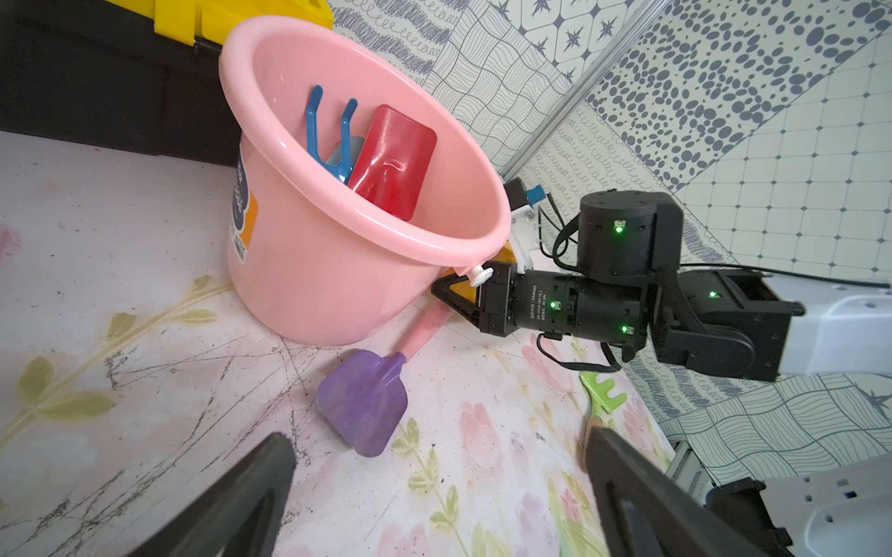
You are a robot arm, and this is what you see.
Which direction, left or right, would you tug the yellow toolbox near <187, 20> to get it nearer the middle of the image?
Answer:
right
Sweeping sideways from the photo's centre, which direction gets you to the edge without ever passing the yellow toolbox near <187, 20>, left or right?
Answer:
right
